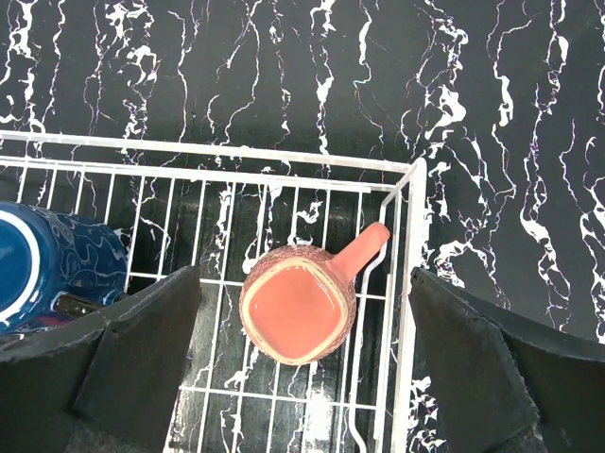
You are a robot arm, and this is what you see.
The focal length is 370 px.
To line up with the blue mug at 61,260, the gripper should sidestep left.
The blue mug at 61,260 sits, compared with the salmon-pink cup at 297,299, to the left in the photo.
